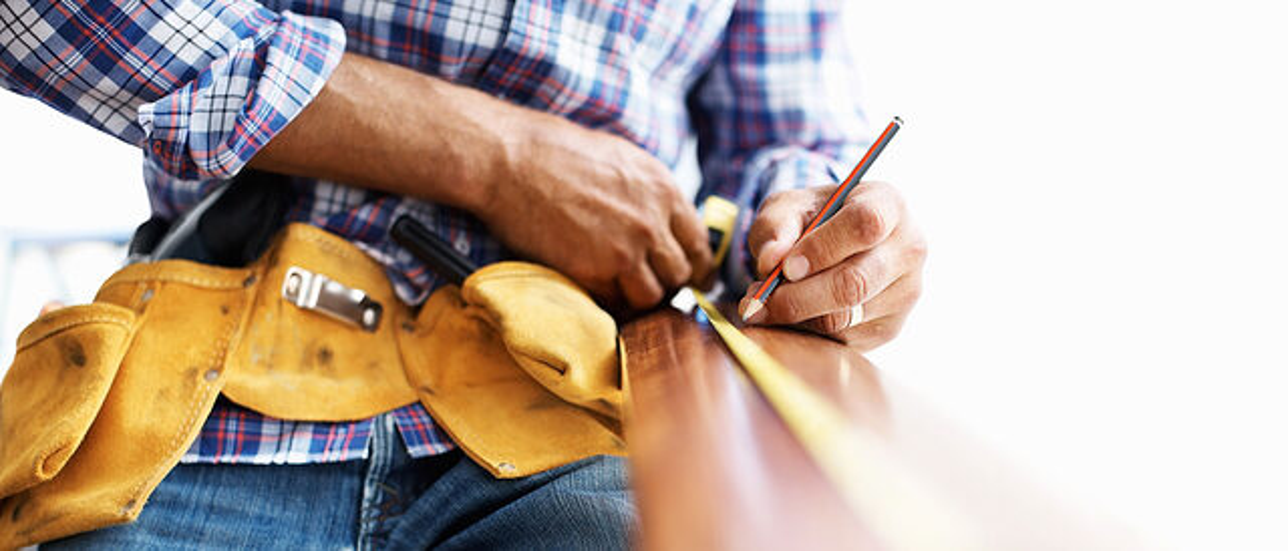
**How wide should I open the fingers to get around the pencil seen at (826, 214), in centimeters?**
Just about 0.7 cm.

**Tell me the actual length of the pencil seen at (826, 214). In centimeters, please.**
15.2 cm.

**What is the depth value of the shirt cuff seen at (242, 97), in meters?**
Estimated at 0.602 m.

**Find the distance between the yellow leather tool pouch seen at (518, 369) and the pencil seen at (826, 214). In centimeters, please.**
Roughly 21.0 cm in a straight line.

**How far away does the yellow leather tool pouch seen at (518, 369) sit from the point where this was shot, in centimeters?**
The camera is 67.7 cm from the yellow leather tool pouch seen at (518, 369).

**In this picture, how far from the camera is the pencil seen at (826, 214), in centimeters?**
65.6 cm, roughly.

